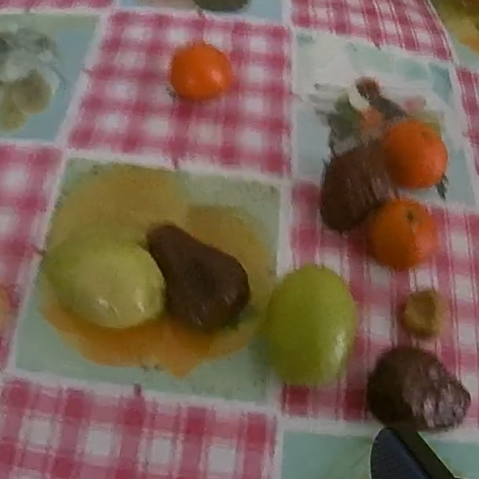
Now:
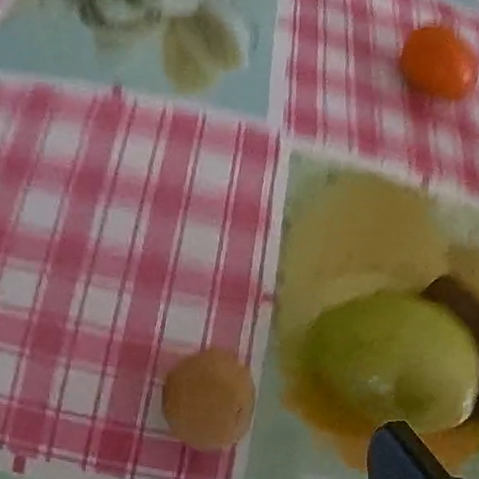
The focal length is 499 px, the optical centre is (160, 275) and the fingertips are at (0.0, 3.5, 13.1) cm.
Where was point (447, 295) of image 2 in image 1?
[158, 236]
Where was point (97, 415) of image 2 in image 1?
out of view
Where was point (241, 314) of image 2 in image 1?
[19, 262]
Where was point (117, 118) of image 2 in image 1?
out of view
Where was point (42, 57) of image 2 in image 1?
out of view
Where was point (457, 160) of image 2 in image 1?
[214, 144]
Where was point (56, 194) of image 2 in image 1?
out of view
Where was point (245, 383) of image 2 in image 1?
[17, 304]
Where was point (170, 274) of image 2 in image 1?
out of view
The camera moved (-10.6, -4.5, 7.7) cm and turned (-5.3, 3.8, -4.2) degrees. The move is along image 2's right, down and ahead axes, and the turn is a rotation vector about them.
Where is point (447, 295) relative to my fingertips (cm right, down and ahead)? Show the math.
Same point in image 1: (158, 236)
Lens distortion: too large to triangulate
Depth by eye ≈ 14.2 cm
Right of the camera ≈ 9.3 cm
Down from the camera ≈ 0.6 cm
Offset = (right, down, depth) - fingertips = (9.3, 0.6, 14.2) - (0.0, 3.5, 13.1) = (9.3, -2.9, 1.1) cm
If I closed now, would that point be between the fingertips? no
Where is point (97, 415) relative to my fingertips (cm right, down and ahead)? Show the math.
Same point in image 1: out of view, so can't triangulate
Depth by eye ≈ 13.7 cm
Right of the camera ≈ -1.8 cm
Down from the camera ≈ 4.0 cm
Offset = (right, down, depth) - fingertips = (-1.8, 4.0, 13.7) - (0.0, 3.5, 13.1) = (-1.8, 0.5, 0.6) cm
If I closed now, would that point be between the fingertips? maybe
